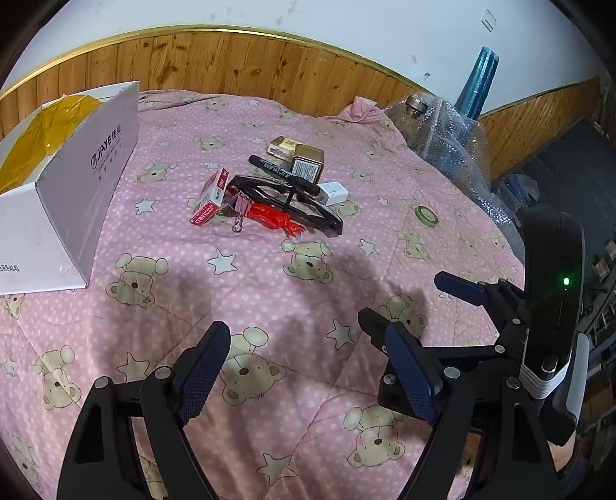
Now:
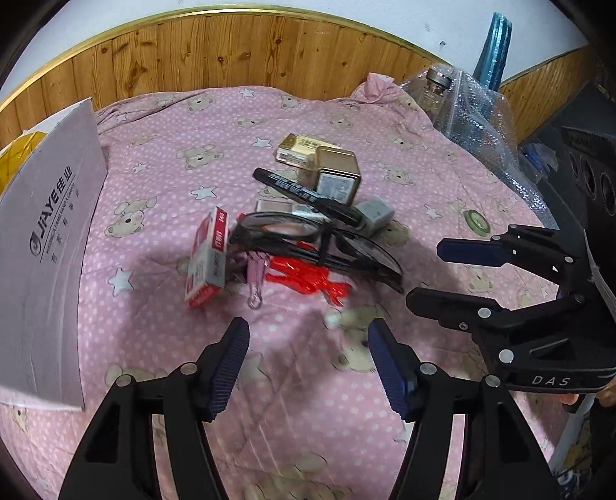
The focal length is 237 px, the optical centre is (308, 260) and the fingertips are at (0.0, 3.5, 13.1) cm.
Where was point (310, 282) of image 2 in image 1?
[276, 219]
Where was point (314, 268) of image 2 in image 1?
[280, 212]
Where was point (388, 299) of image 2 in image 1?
[331, 242]
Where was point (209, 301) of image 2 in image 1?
[206, 221]
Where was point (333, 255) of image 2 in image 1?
[294, 207]
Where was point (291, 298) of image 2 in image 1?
[261, 229]
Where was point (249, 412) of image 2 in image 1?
[218, 290]
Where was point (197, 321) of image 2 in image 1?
[195, 232]
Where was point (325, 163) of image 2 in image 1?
[299, 154]
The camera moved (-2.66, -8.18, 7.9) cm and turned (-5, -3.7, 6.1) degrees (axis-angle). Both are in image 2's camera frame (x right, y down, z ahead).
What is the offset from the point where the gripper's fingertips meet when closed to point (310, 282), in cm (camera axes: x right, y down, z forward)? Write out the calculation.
Match in image 1: (276, 219)
Lens distortion: small
Corrected for the turn = (276, 219) rotated by (5, 3.7, -6.1) degrees = (286, 201)
Disparity in y = 201 - 282 = -81 px
Pixels from centre = 201 - 260 = -59 px
Depth = (focal length * move down - pixels from centre * move ahead) / disparity = (237 * (-8.18) - (-59) * 7.9) / (-81) = (-1938.66 - (-466.1)) / (-81) = -1472.56 / (-81) = 18.2 cm
Right of the camera = (x - centre x) * depth / focal length = (310 - 308) * 18.2 / 237 = 0.2 cm
Down from the camera = (y - centre y) * depth / focal length = (282 - 260) * 18.2 / 237 = 1.7 cm
From the fingertips = (right, down, depth) - fingertips = (0.2, 1.7, 18.2) - (0.0, 3.5, 13.1) = (0.2, -1.8, 5.1) cm
Between the fingers? no
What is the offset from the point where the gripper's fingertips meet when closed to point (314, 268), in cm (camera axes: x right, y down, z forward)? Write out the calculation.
Match in image 1: (280, 212)
Lens distortion: small
Corrected for the turn = (280, 212) rotated by (5, 3.7, -6.1) degrees = (289, 193)
Disparity in y = 193 - 268 = -75 px
Pixels from centre = 193 - 260 = -67 px
Depth = (focal length * move down - pixels from centre * move ahead) / disparity = (237 * (-8.18) - (-67) * 7.9) / (-75) = (-1938.66 - (-529.3)) / (-75) = -1409.36 / (-75) = 18.8 cm
Right of the camera = (x - centre x) * depth / focal length = (314 - 308) * 18.8 / 237 = 0.5 cm
Down from the camera = (y - centre y) * depth / focal length = (268 - 260) * 18.8 / 237 = 0.6 cm
From the fingertips = (right, down, depth) - fingertips = (0.5, 0.6, 18.8) - (0.0, 3.5, 13.1) = (0.5, -2.9, 5.7) cm
Between the fingers? no
